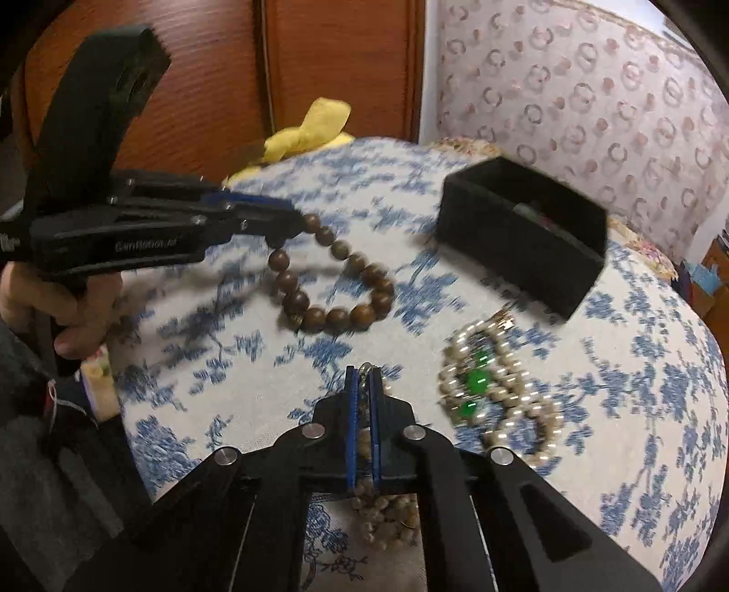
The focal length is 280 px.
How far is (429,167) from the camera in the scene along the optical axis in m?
0.339

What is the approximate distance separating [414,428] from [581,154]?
2131 mm

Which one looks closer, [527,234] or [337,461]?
[337,461]

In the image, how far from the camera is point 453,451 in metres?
0.071

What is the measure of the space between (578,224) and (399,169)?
8.95 inches

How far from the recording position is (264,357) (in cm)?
15.2

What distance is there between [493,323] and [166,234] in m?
0.178

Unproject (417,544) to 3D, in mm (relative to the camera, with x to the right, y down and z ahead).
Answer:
(24, 103, 88)

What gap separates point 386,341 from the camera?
0.160 metres

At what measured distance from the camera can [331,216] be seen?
248 millimetres

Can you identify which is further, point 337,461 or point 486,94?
point 486,94

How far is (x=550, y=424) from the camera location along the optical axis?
11.2cm

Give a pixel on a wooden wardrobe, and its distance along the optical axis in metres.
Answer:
(337,68), 0.716 metres

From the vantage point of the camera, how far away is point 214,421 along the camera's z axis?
12.4 cm

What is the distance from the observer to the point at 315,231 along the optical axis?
0.551 ft

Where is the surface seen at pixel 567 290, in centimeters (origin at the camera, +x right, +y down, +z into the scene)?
(13.9, -1.2, 15.4)

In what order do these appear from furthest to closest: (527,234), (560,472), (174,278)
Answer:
(174,278), (527,234), (560,472)

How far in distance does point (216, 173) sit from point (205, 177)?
0.040 metres

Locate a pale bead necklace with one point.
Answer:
(381, 515)
